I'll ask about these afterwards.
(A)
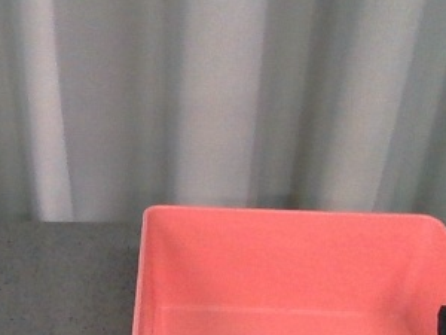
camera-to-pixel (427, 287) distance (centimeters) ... 52.0
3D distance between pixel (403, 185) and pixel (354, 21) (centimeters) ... 21.7
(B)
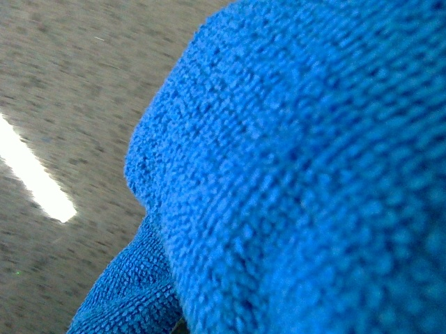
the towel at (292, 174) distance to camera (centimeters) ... 5.4
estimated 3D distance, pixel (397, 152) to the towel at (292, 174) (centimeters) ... 1.8
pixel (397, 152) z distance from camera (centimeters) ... 4.6
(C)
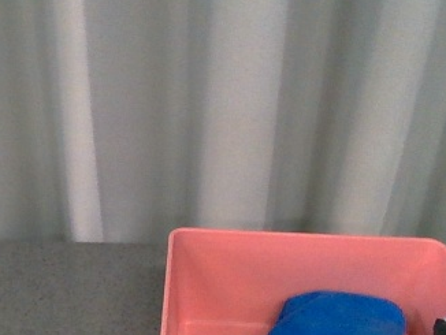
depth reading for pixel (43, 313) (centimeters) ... 53.5
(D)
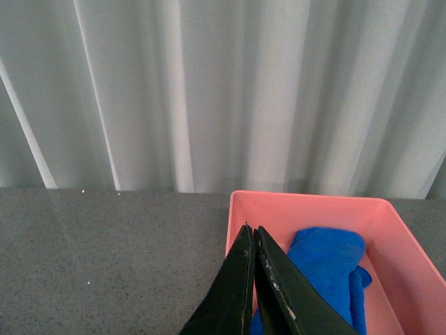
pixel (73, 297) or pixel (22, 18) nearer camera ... pixel (73, 297)
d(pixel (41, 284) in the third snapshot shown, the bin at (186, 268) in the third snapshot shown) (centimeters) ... 18.3
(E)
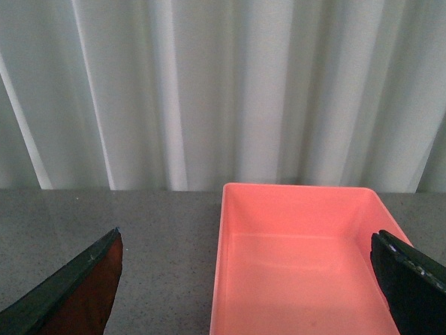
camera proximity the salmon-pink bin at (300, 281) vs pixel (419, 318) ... pixel (419, 318)
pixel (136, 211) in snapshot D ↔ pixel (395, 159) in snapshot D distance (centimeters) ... 55.5
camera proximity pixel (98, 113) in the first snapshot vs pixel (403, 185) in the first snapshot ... pixel (98, 113) in the first snapshot
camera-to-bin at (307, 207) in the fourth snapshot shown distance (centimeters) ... 45.0
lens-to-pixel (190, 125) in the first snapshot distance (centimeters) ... 63.0
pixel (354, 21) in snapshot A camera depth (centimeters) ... 59.4
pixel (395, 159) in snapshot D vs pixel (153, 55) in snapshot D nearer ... pixel (153, 55) in snapshot D
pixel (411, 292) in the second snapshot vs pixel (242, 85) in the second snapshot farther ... pixel (242, 85) in the second snapshot
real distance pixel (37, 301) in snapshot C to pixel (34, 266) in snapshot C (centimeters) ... 6.7
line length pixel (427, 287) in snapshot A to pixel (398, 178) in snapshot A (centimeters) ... 20.1
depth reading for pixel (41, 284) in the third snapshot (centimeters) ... 58.1
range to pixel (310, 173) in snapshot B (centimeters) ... 5.3
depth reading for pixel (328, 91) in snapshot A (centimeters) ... 64.5
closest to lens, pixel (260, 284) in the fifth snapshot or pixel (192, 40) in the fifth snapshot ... pixel (260, 284) in the fifth snapshot
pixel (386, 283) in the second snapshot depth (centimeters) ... 4.6
